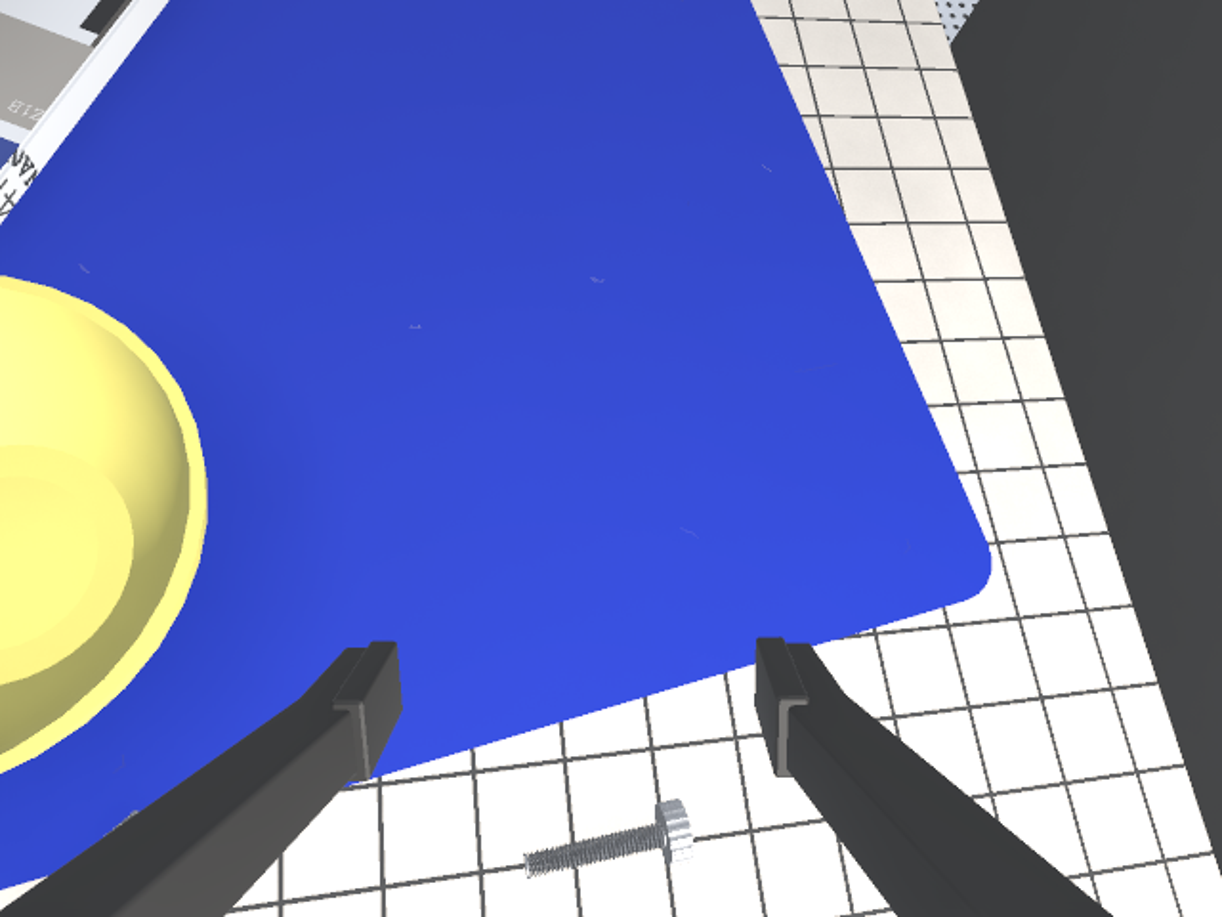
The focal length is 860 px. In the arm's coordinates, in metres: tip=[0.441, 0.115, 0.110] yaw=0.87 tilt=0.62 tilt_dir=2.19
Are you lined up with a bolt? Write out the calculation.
Bolt: pixel (623, 843)
Going straight down, the gripper lands at: (546, 703)
Offset right in the picture ≈ 0.019 m
Offset up in the picture ≈ -0.033 m
Picture right, in the arm's axes = (cos(yaw), sin(yaw)) = (cos(0.87), sin(0.87)) = (0.645, 0.764)
Picture up, in the arm's axes = (-sin(yaw), cos(yaw)) = (-0.764, 0.645)
Move = offset right × picture right + offset up × picture up = 0.019 × (0.645, 0.764) + (-0.033) × (-0.764, 0.645) = (0.037, -0.007) m
Goal = tip + move = (0.441, 0.115) + (0.037, -0.007) = (0.478, 0.108) m
Distance to move = √(0.037² + (-0.007)²) = 0.038 m
Lined up (within 0.02 m)? 0.038 ≥ 0.02, so no
